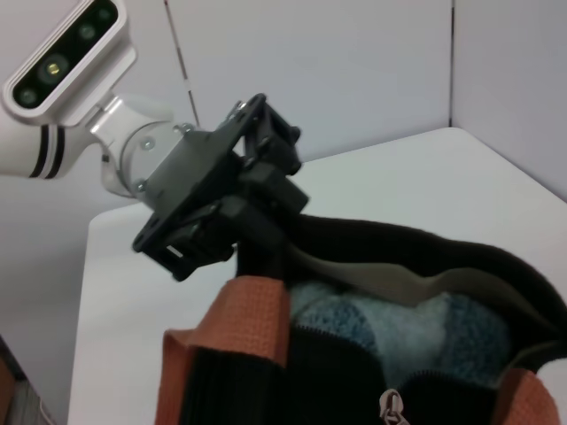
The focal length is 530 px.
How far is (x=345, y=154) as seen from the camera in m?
0.860

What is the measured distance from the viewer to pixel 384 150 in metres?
0.853

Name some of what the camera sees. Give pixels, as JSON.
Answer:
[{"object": "zipper", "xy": [392, 408]}]

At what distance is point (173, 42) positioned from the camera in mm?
724

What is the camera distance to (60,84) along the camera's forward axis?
299mm

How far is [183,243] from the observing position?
20.9cm

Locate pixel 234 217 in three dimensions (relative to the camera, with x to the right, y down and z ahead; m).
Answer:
(-0.019, 0.001, 0.184)

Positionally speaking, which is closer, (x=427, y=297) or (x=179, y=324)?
(x=427, y=297)

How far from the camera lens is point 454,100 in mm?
864

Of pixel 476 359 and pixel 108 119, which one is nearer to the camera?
pixel 476 359

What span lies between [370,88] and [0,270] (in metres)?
0.628

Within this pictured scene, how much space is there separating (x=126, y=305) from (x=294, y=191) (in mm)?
493

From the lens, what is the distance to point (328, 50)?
78.3 centimetres

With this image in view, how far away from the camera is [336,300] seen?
24.8 centimetres

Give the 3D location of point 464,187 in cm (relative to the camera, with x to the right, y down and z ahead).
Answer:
(23.8, -3.6, 73.2)

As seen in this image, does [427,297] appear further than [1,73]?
No

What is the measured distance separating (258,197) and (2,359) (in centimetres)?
165.6

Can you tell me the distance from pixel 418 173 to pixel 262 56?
0.279 m
